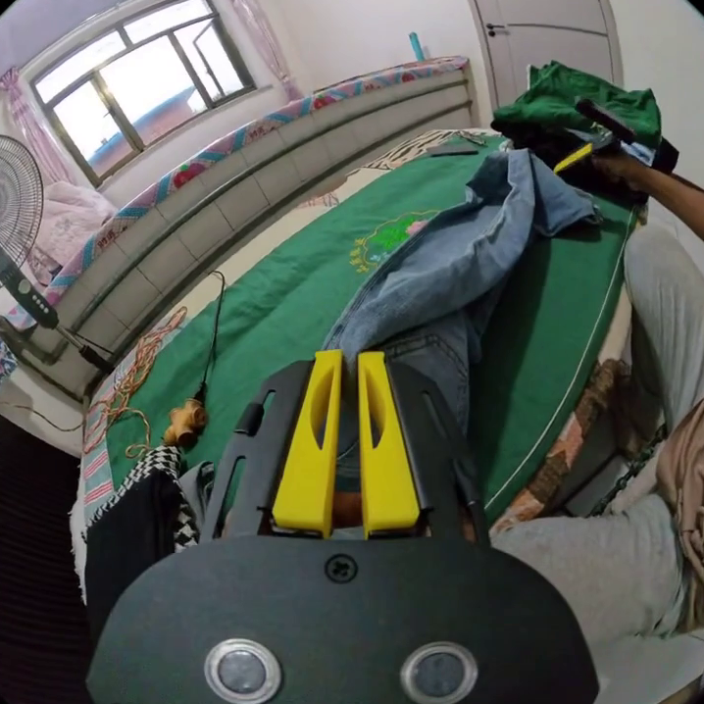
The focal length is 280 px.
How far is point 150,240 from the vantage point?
1184 mm

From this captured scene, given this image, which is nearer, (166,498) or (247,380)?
(166,498)

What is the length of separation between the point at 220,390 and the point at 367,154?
6.580 feet

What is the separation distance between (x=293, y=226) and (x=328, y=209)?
0.16 meters

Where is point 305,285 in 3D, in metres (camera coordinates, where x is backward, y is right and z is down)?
(-0.786, -0.135, -0.193)

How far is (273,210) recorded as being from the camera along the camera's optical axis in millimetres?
1561

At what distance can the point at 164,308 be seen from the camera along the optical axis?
1.35 m

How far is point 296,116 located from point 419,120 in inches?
49.11

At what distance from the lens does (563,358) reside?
0.40 meters

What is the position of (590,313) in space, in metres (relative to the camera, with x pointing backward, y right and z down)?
(-0.429, 0.479, -0.080)

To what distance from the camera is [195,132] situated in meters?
2.53

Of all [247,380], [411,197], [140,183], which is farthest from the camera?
[140,183]

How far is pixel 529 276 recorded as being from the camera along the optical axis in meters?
0.53

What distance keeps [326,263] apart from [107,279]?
1258mm

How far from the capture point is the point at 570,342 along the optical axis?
16.30 inches

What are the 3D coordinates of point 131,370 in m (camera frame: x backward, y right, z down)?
(-0.831, -0.816, 0.063)

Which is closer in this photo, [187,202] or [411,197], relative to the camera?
[411,197]

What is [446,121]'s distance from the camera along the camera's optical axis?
210.0cm

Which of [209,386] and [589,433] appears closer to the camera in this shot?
[589,433]

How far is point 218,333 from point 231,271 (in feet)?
1.20

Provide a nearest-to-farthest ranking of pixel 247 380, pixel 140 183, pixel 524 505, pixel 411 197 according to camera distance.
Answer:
pixel 524 505 → pixel 247 380 → pixel 411 197 → pixel 140 183

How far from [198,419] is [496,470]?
0.64m

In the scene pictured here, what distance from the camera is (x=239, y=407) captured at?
1.980ft
